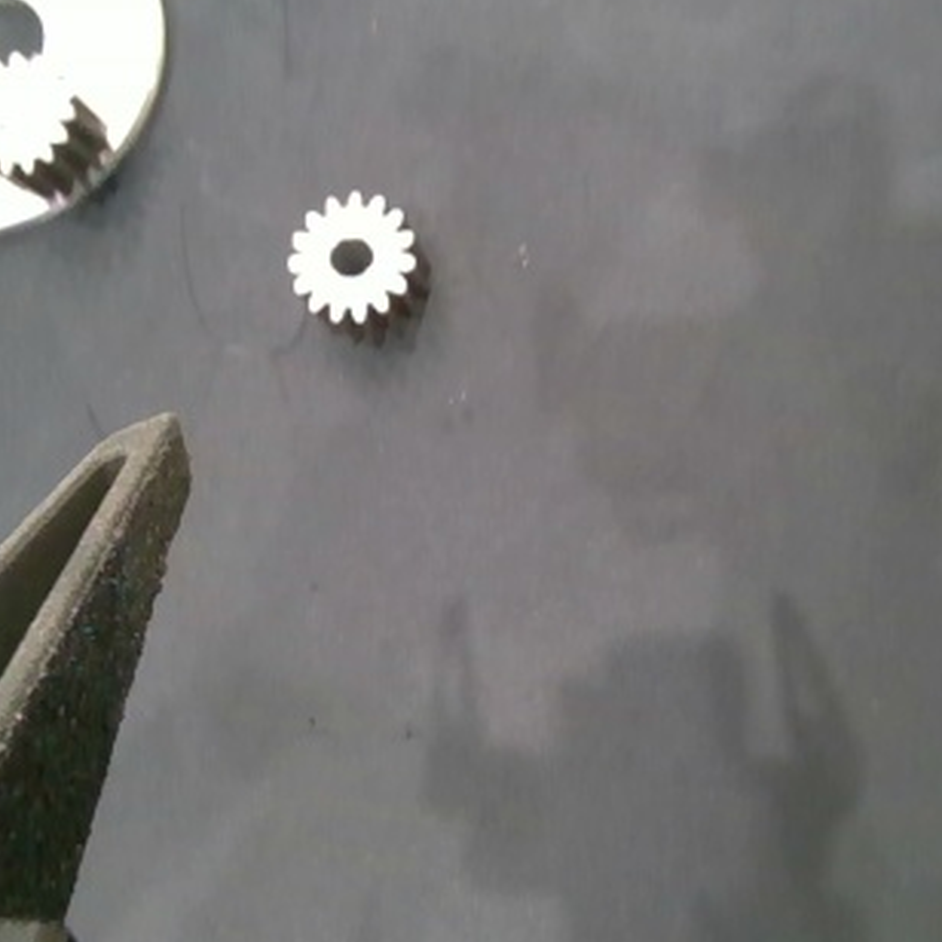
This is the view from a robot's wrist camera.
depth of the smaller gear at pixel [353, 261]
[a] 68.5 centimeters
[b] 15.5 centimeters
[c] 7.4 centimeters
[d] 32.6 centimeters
d
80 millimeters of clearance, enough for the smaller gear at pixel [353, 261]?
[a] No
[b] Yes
b
